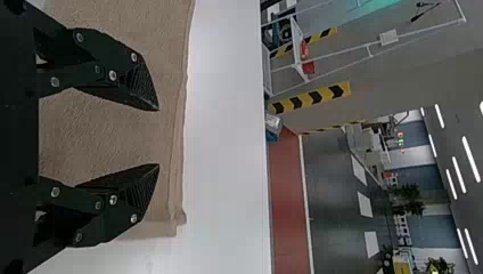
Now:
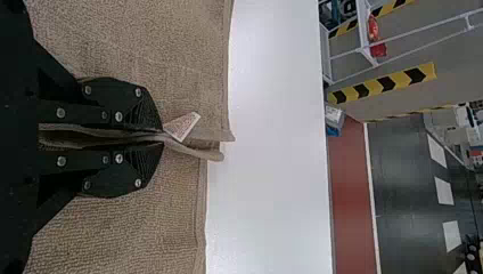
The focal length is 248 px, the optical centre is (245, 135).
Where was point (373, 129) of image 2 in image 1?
[306, 143]
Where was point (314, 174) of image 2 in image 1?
[254, 93]
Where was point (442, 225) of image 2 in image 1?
[364, 235]
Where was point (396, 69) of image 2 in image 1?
[323, 85]
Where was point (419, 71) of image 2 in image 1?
[339, 87]
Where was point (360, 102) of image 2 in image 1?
[295, 112]
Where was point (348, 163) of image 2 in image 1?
[285, 168]
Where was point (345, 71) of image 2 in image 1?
[283, 85]
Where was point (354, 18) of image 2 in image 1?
[290, 43]
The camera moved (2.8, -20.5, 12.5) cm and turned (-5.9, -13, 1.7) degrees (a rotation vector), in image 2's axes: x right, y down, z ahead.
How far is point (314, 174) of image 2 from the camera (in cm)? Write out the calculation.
Same point in image 1: (254, 93)
Lens distortion: small
Corrected for the turn = (254, 93) rotated by (5.9, 13, -1.7) degrees = (311, 63)
Parallax in y = 63 − 174 = -111 px
Pixels from centre = 63 − 135 = -72 px
Depth = (focal length × move down − pixels from centre × move ahead) / parallax = (248 × (-20.5) − (-72) × 12.5) / (-111) = (-5084 − (-900)) / (-111) = -4184 / (-111) = 37.7 cm
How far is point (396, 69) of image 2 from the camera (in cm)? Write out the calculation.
Same point in image 1: (323, 85)
Lens distortion: small
Corrected for the turn = (323, 85) rotated by (5.9, 13, -1.7) degrees = (392, 47)
Parallax in y = 47 − 69 = -22 px
Pixels from centre = 47 − 135 = -88 px
Depth = (focal length × move down − pixels from centre × move ahead) / parallax = (248 × (-20.5) − (-88) × 12.5) / (-22) = (-5084 − (-1100)) / (-22) = -3984 / (-22) = 181.1 cm
